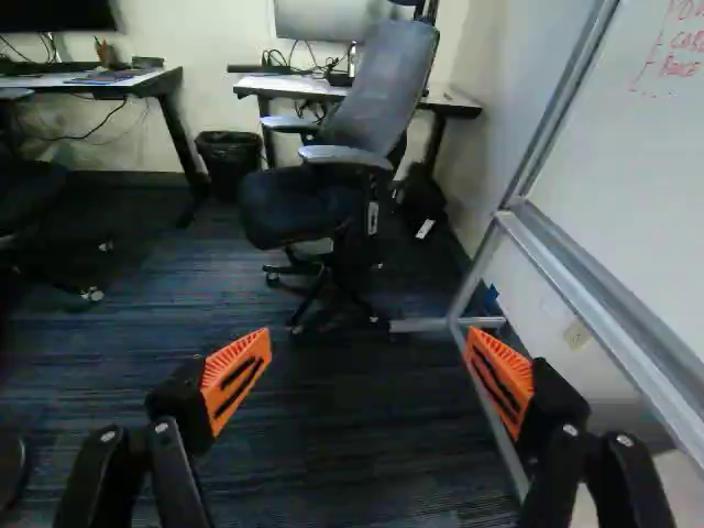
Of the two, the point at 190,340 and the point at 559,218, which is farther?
the point at 190,340

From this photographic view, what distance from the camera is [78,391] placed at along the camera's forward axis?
0.895 meters

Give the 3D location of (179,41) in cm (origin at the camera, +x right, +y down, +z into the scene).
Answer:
(-101.4, -129.7, 141.7)

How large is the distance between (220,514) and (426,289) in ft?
3.904

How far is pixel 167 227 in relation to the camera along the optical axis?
1.595 m

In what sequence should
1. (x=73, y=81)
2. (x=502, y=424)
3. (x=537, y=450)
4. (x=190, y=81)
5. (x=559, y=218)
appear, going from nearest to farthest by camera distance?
(x=537, y=450) → (x=559, y=218) → (x=502, y=424) → (x=73, y=81) → (x=190, y=81)

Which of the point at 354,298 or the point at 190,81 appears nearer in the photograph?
the point at 354,298

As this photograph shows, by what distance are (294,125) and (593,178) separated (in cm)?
95.5

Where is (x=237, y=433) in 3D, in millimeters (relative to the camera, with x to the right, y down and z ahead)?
(-414, 527, 859)

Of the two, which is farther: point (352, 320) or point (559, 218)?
point (352, 320)

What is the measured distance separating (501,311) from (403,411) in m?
0.678

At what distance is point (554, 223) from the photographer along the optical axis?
2.049 ft

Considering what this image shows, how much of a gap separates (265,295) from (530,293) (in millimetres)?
1189

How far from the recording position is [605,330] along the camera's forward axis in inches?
18.27

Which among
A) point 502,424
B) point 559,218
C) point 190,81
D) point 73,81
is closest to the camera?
point 559,218

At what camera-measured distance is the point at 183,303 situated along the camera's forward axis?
1.214 m

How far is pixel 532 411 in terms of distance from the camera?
0.367 feet

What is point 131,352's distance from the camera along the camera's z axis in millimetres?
1018

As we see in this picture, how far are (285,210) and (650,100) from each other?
0.887m

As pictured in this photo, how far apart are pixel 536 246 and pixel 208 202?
6.450 ft

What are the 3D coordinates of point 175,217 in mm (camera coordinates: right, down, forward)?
(-1200, -368, 1674)

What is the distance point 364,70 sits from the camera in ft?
2.888

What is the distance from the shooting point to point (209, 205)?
1809 mm
